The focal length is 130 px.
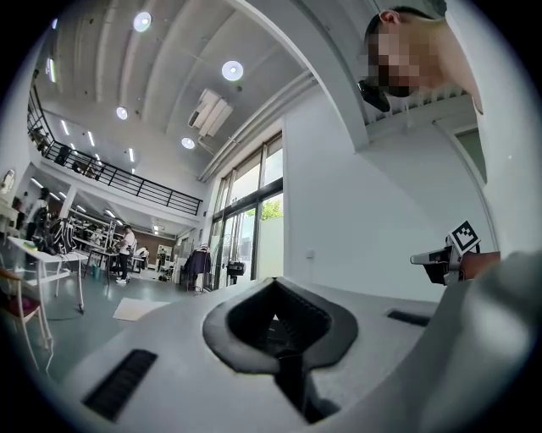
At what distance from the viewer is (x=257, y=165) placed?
3.720 meters

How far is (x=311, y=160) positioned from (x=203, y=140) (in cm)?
488.5

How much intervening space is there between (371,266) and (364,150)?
4.380 ft

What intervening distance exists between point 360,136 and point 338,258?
1386 millimetres

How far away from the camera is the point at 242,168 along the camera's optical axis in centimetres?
449.3

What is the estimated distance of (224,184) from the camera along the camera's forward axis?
5255mm

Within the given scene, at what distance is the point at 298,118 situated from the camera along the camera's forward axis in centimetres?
242.4

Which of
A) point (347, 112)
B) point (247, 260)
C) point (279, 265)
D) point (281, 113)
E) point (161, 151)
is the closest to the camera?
point (347, 112)

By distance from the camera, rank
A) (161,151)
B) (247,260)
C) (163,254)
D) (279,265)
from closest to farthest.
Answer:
(279,265)
(247,260)
(161,151)
(163,254)

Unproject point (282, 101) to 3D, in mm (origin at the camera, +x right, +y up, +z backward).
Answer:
(266, 2988, -2701)

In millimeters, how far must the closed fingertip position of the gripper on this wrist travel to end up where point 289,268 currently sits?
1609

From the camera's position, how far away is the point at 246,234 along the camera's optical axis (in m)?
2.987

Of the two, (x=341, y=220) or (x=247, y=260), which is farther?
(x=247, y=260)

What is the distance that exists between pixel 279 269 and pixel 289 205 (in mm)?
1109

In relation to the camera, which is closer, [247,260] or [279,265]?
[279,265]

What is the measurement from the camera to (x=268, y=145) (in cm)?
375.4

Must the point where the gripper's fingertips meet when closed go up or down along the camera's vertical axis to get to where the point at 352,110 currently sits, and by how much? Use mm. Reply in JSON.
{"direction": "up", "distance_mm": 1047}

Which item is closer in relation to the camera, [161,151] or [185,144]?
[185,144]

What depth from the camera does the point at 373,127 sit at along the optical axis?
1154 mm

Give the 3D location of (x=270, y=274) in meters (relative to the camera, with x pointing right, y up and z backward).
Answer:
(-0.031, -1.086, -2.179)

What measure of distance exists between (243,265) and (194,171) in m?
6.115

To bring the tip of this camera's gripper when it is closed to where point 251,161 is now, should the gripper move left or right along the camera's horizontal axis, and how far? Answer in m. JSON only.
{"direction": "left", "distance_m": 0.701}

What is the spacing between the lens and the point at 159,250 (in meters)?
5.558

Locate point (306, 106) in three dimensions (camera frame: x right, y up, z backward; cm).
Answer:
(79.0, 246.0, -235.7)

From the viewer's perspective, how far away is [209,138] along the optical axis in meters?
4.406

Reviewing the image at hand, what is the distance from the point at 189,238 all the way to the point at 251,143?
5.381 metres

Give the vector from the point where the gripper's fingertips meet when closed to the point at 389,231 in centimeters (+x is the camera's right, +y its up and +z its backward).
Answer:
(107.7, -10.4, -83.0)
